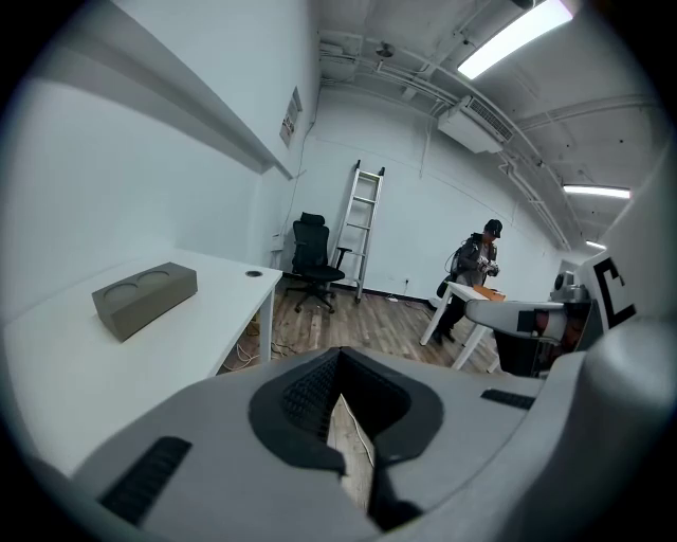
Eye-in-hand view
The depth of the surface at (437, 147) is 7 ft.
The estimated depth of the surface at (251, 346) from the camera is 4 ft.
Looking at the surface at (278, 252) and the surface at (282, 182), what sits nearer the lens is the surface at (282, 182).
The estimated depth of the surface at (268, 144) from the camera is 3 ft.
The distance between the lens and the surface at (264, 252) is 6 ft.
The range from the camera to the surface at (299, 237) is 7 ft.
